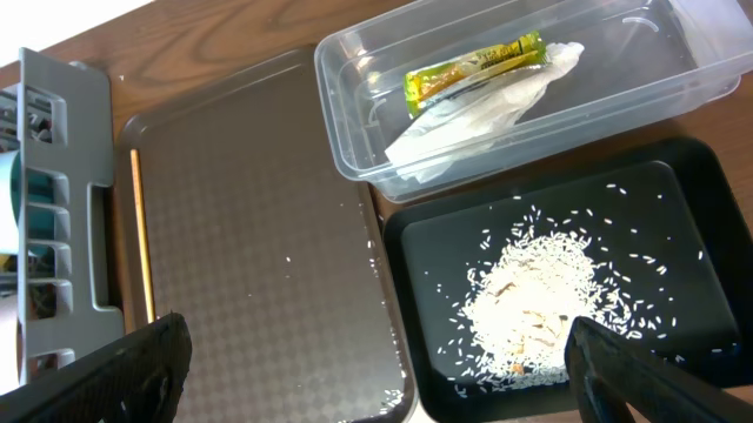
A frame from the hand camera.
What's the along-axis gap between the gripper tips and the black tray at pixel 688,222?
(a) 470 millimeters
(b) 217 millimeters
b
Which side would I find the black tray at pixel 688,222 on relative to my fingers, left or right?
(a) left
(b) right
b
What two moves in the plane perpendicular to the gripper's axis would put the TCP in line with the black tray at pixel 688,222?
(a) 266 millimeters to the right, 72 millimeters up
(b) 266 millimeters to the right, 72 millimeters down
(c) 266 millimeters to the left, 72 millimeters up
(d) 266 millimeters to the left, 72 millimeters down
b
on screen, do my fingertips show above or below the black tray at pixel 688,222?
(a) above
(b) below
b
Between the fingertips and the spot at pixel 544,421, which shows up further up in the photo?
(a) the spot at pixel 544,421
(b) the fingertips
b
